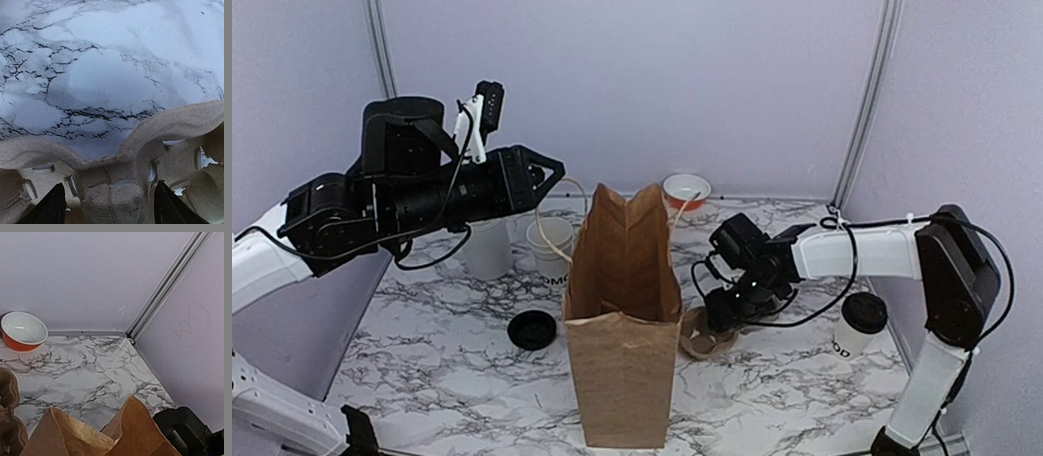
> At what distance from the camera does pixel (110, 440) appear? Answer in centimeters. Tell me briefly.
The depth is 21.6cm.
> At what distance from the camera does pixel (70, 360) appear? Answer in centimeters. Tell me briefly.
The depth is 74.0cm.
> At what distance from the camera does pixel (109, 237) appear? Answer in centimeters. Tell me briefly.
The depth is 67.8cm.
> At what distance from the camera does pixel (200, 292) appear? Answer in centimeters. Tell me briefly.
The depth is 83.5cm.
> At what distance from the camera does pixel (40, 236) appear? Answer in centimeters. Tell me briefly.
The depth is 57.9cm.
